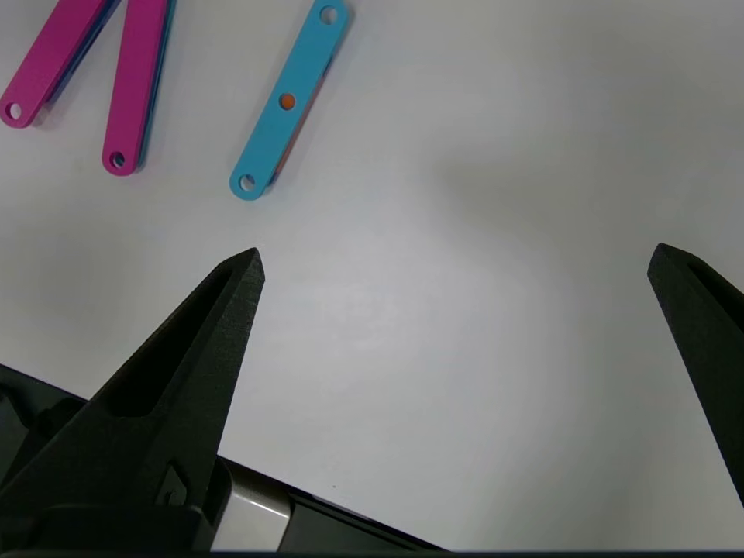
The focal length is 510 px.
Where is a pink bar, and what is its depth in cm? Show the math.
Location: (57, 39)
Opposite edges: (31, 47), (66, 68)
Span in pixels = sqrt((66 - 31)^2 + (68 - 47)^2) = 41 px
True span ≈ 2.3 cm
Depth = focal length * true span / span in pixels = 510 * 2.3 / 41 = 28.6 cm
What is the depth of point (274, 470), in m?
0.33
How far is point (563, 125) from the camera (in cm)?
27.9
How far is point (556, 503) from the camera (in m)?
0.32
